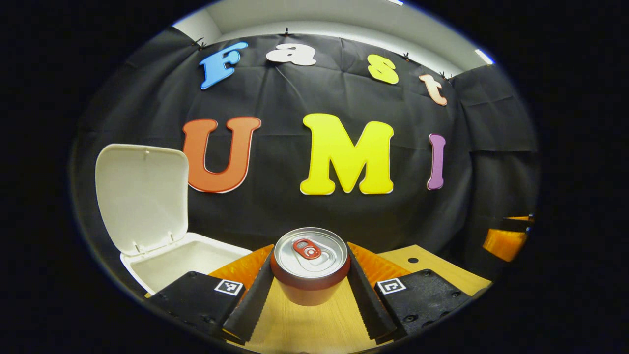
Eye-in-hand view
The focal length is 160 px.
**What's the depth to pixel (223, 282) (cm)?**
6.1 centimeters

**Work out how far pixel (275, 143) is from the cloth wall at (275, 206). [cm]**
23.3 centimeters

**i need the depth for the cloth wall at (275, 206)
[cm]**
48.9 centimeters

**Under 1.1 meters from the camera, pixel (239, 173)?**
Yes

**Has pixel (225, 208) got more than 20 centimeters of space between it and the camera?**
Yes

